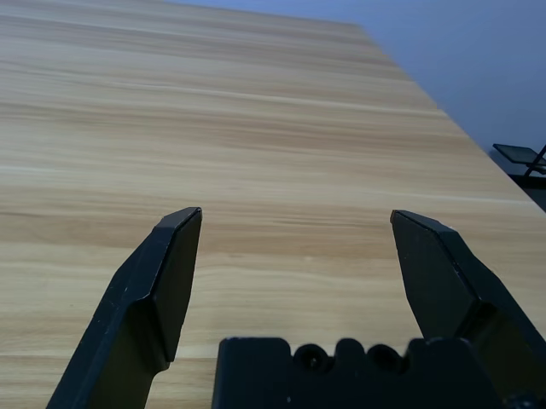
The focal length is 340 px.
The spot at (x=295, y=306) appears at a camera distance of 22.2 centimeters.
Depth-wise, of the spot at (x=141, y=34) and the spot at (x=322, y=299), the nearer is the spot at (x=322, y=299).
Comparing the spot at (x=321, y=299) and the spot at (x=60, y=64), the more distant object is the spot at (x=60, y=64).
The distance from the camera to the spot at (x=239, y=162) is 36.3 centimeters.
The vector from the spot at (x=295, y=306) to the spot at (x=322, y=299) has a length of 2.0 centimeters.
